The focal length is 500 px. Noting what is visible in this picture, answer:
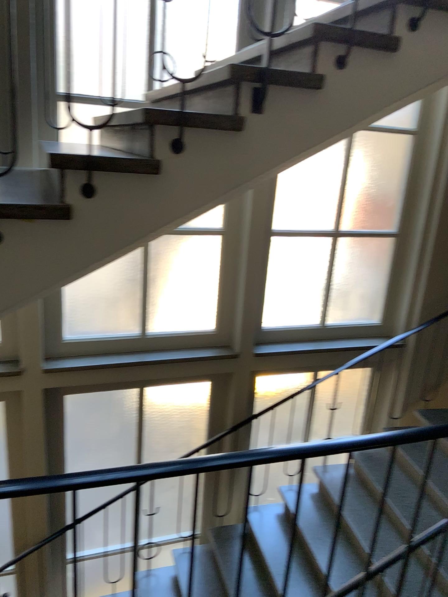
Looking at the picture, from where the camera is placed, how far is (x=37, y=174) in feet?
6.74

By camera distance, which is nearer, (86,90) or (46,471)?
(86,90)

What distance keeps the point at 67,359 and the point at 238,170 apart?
2555 millimetres

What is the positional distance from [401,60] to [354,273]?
2703 mm

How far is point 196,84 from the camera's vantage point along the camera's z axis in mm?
2076

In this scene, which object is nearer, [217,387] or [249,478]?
[217,387]

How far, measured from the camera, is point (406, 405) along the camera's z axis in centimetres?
480

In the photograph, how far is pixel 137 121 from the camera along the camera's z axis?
2.20m

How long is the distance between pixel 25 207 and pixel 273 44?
3.23 ft

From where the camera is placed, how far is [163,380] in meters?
3.96

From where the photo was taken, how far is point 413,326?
4.58 m

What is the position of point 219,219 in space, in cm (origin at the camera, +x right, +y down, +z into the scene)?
(-3, -58, 394)

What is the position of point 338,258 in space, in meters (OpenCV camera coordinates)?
(1.00, -0.29, 4.31)

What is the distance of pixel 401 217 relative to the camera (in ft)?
14.5

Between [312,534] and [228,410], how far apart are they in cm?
116

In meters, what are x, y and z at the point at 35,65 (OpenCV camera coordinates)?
(-1.18, -1.43, 3.13)

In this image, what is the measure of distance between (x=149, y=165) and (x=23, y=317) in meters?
2.26

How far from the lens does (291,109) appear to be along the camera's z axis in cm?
178

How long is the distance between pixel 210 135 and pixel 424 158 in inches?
125

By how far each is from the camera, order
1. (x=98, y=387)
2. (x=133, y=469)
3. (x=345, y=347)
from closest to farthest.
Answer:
(x=133, y=469) → (x=98, y=387) → (x=345, y=347)

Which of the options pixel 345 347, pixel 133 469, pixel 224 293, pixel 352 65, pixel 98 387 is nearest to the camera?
pixel 133 469

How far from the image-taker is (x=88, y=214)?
167 cm
